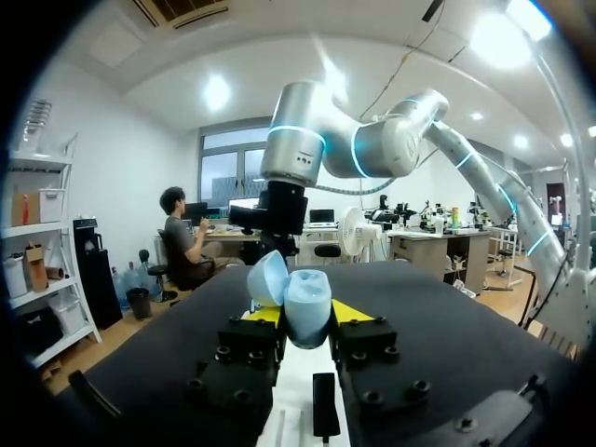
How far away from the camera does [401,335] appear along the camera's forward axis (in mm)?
246

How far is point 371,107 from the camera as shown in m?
2.38

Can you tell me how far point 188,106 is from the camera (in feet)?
6.43

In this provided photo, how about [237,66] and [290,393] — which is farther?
[237,66]

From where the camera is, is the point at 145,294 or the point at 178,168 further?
the point at 178,168

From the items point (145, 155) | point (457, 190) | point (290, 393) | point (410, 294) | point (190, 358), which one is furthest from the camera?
point (457, 190)

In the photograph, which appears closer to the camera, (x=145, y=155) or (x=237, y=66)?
(x=237, y=66)

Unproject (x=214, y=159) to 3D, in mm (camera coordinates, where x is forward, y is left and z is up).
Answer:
(2979, 1593, 1177)

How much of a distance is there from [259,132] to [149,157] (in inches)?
70.67

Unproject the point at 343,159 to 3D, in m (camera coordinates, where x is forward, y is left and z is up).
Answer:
(0.314, -0.061, 0.115)

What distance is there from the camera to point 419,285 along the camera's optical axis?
0.43m

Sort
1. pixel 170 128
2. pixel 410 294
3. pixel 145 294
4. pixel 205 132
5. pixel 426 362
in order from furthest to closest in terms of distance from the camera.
1. pixel 205 132
2. pixel 170 128
3. pixel 145 294
4. pixel 410 294
5. pixel 426 362

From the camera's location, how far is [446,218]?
1.84m

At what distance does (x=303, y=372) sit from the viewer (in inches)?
7.33

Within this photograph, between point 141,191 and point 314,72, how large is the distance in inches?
99.44

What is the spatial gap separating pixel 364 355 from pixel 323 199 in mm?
2798

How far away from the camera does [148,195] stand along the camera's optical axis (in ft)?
6.34

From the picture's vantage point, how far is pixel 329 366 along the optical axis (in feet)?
0.64

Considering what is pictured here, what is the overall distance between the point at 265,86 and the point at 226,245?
2.01 metres

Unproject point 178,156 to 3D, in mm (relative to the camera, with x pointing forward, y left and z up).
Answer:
(2526, 2079, 1148)

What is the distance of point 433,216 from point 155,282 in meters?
3.41

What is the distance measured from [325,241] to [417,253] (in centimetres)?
115.2

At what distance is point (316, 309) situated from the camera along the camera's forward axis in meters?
0.11
